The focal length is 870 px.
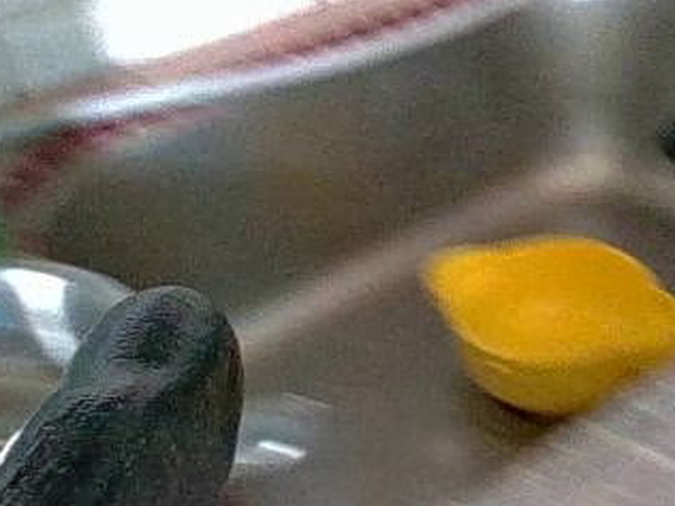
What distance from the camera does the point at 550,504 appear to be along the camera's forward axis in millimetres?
161

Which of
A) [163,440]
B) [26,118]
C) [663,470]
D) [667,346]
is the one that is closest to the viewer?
[163,440]

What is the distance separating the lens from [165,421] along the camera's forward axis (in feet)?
0.26

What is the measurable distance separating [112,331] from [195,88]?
1.240ft

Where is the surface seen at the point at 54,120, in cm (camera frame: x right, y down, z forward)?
(-13.4, -6.2, 43.8)

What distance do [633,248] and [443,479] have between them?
0.21 metres

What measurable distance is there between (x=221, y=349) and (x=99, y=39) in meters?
0.45

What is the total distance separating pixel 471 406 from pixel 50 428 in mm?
387

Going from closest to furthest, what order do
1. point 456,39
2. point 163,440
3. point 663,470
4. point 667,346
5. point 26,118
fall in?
point 163,440 < point 663,470 < point 667,346 < point 26,118 < point 456,39

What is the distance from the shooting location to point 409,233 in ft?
1.77

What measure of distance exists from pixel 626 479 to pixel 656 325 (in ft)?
0.83

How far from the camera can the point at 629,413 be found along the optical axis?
0.18 metres

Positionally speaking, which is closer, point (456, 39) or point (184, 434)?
point (184, 434)

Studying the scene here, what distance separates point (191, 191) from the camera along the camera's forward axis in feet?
1.52

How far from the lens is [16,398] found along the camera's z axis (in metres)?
0.24

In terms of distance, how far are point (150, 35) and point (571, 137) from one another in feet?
0.89

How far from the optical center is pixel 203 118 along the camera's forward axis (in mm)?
456

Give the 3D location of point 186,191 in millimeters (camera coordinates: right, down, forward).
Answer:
(-76, -31, 462)

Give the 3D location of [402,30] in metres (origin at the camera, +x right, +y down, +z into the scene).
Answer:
(0.038, -0.126, 0.496)

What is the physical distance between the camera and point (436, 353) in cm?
47.9

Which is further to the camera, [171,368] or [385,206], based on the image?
[385,206]

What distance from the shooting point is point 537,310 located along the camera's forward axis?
43.2 centimetres

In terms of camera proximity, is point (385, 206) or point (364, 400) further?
point (385, 206)
